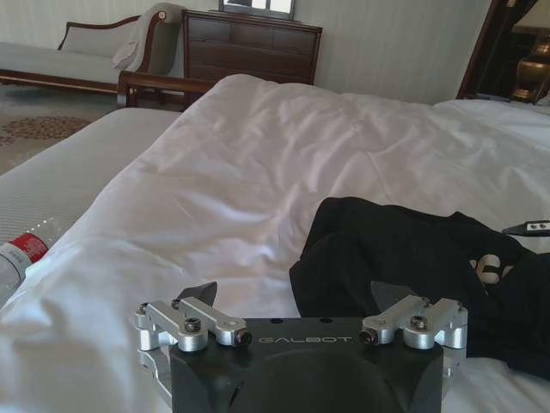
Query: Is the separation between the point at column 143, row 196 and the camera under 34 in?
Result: Yes
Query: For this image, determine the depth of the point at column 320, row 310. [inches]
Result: Roughly 12.7 in
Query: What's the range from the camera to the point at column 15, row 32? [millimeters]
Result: Roughly 3158 mm
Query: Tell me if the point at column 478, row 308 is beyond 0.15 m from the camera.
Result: Yes
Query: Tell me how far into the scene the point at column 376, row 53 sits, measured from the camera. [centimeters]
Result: Roughly 325.7 cm
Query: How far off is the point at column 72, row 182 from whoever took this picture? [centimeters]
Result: Roughly 87.5 cm
